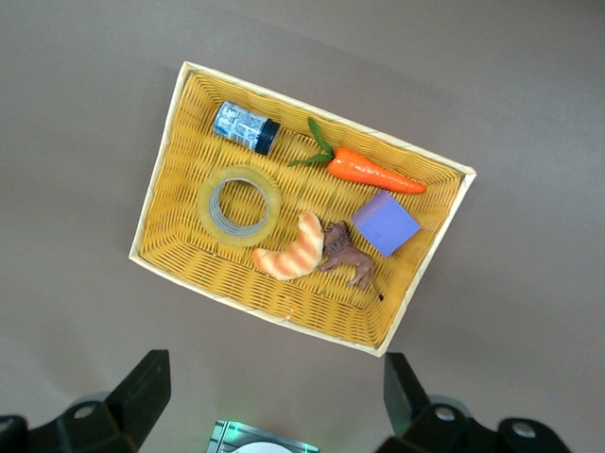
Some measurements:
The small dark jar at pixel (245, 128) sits 46.5 cm from the camera.
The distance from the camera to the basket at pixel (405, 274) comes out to 50.6 cm.
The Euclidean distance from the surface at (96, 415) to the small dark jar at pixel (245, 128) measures 40.4 cm.
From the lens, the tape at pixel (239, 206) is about 54.4 cm away.
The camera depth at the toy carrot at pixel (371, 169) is 49.1 cm.
